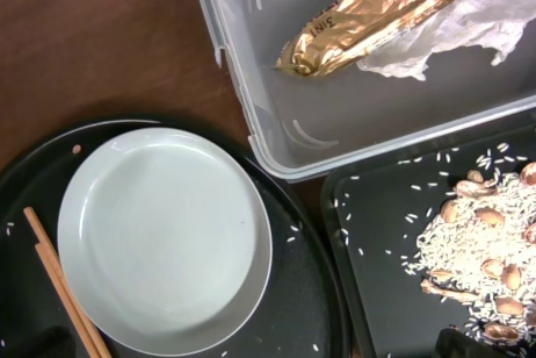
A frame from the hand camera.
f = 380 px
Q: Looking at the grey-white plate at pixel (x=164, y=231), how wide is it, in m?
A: about 0.183 meters
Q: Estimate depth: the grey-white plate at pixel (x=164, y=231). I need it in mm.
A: about 322 millimeters
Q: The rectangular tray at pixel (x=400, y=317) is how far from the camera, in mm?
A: about 290 millimeters
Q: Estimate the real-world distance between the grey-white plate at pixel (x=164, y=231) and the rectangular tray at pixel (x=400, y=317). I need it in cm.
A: about 20.3 centimeters
